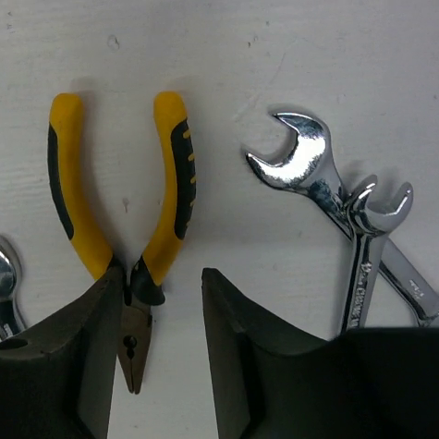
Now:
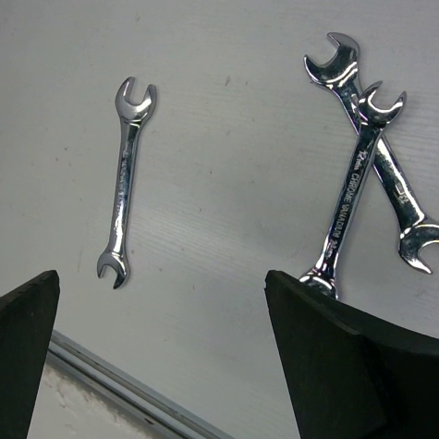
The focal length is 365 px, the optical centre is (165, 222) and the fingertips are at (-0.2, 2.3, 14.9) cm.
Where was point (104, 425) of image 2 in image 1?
out of view
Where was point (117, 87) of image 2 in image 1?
out of view
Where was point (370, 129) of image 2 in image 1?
[372, 238]
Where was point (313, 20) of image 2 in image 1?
[237, 89]
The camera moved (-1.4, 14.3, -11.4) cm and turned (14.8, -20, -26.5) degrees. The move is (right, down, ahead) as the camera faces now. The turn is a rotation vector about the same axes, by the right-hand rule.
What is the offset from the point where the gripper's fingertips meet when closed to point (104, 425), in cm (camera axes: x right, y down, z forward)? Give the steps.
Match in image 1: out of view, so can't triangulate
Depth ~ 34.8 cm
Right of the camera ~ -5.8 cm
Down from the camera ~ 19.6 cm
From the fingertips = (right, down, depth) - fingertips = (-5.8, 19.6, 34.8) - (-0.2, 2.3, 14.9) = (-5.6, 17.3, 19.9) cm
Would the fingertips close on that exact spot? no
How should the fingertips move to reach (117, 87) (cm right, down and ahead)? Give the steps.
Match in image 1: out of view, so can't triangulate
Depth ~ 31.6 cm
Right of the camera = (x - centre x) * depth / focal length = (117 - 165) * 31.6 / 365 = -4.2 cm
Down from the camera = (y - centre y) * depth / focal length = (87 - 222) * 31.6 / 365 = -11.7 cm
From the fingertips = (right, down, depth) - fingertips = (-4.2, -11.7, 31.6) - (-0.2, 2.3, 14.9) = (-4.0, -14.0, 16.7) cm
Would the fingertips close on that exact spot? no
